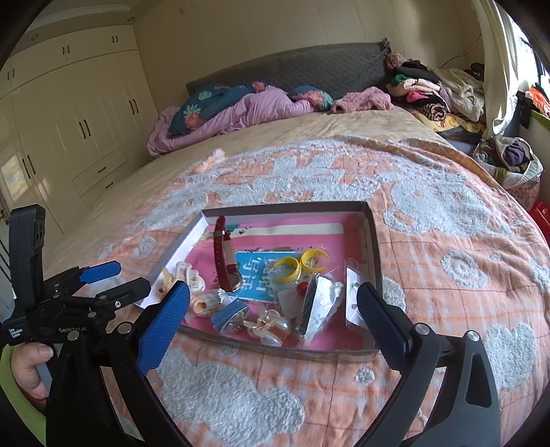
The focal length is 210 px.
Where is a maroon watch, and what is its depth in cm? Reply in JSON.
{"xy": [230, 278], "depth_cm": 27.5}
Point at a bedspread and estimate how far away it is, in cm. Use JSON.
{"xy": [446, 216], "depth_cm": 27.4}
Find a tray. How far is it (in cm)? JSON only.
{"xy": [342, 227], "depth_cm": 31.6}
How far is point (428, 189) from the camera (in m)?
0.346
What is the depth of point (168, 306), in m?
0.084
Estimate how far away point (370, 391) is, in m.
0.133
